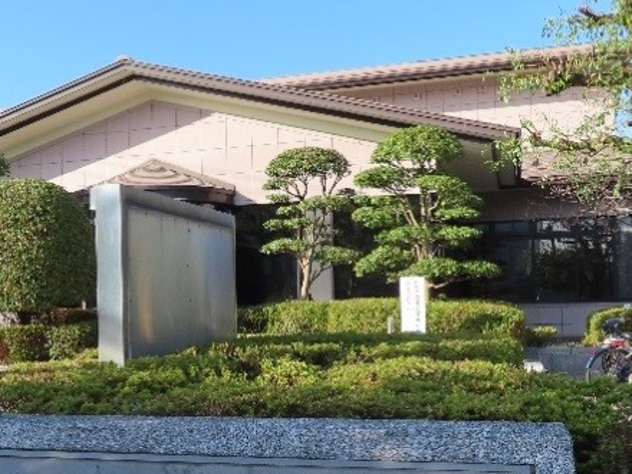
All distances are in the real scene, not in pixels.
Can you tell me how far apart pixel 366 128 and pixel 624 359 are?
23.7ft

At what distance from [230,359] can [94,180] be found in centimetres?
1348

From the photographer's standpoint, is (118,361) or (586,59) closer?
(118,361)

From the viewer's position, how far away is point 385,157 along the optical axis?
50.8ft

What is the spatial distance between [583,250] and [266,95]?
25.8 ft

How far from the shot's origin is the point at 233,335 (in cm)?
935

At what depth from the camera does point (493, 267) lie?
15.9 meters

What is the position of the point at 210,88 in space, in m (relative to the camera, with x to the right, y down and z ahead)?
(-2.24, -3.11, 17.53)

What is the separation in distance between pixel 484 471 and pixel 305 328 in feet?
40.1

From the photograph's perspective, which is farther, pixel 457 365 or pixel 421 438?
pixel 457 365

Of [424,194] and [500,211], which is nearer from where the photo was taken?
[424,194]

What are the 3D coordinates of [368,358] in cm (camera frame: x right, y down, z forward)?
(46, 108, 733)

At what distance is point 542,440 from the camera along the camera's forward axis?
3.61 m

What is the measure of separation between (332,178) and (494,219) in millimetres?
4221

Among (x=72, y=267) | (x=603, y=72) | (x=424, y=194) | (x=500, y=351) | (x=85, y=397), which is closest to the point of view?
(x=85, y=397)

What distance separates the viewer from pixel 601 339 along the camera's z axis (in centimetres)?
1587

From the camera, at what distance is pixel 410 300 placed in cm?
1262

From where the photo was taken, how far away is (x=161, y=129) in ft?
62.0

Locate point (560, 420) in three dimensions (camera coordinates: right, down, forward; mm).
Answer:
(1187, 894, 4059)

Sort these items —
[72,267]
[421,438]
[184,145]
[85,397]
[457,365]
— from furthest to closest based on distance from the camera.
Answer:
[184,145]
[72,267]
[457,365]
[85,397]
[421,438]

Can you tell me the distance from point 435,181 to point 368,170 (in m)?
1.86

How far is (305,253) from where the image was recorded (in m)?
16.9

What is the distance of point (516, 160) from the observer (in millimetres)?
12738
